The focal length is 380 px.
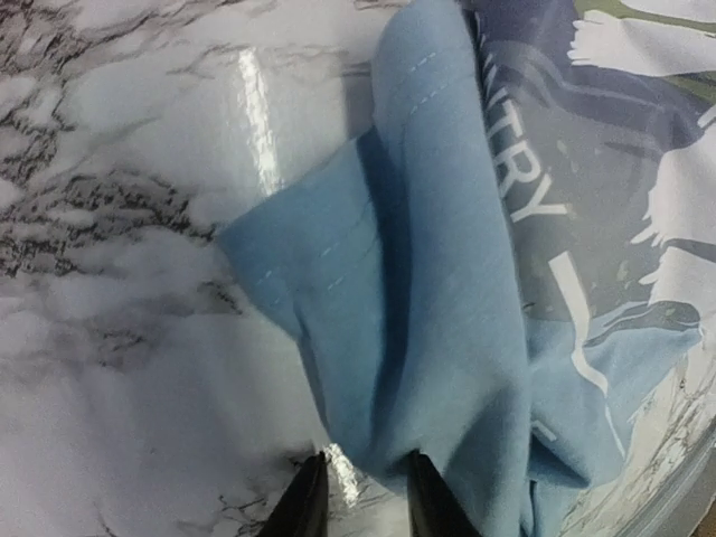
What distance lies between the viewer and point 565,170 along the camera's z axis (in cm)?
6.9

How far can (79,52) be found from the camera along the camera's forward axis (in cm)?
6.0

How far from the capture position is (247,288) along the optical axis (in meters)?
0.08

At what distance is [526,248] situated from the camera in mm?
71

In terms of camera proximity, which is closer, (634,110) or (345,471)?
(634,110)

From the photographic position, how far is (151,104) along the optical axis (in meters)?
0.07

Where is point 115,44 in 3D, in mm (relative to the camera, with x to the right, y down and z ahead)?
(-58, -54, 63)

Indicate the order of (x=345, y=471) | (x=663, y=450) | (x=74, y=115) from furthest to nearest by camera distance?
(x=663, y=450) > (x=345, y=471) > (x=74, y=115)

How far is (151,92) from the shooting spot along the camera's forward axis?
0.07 m

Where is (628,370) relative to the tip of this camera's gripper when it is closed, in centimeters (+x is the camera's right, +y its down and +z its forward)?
(8.3, -2.3, 0.4)

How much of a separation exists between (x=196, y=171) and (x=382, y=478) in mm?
94

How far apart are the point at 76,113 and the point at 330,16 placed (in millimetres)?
66

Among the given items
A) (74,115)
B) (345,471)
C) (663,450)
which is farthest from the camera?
(663,450)

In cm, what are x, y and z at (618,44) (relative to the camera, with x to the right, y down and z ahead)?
(6.4, -5.9, 6.8)

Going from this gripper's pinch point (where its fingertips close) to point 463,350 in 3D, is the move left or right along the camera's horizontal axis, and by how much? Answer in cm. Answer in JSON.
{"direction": "right", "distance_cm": 1.8}

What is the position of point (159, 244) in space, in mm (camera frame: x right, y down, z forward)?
(-46, -7, 76)

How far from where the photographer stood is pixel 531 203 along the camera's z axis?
0.07 metres

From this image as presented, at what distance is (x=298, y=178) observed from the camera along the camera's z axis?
85 mm

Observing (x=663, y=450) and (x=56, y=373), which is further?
(x=663, y=450)

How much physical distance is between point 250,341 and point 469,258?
0.178 ft

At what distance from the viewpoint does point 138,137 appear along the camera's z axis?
0.230ft

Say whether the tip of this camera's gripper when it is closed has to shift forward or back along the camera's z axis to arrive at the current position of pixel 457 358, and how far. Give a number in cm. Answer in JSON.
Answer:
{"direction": "back", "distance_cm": 2.2}

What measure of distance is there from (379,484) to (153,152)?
0.370 feet

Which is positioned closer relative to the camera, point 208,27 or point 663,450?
point 208,27

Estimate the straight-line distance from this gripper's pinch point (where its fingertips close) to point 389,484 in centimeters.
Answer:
1.6

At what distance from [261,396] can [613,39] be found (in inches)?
5.06
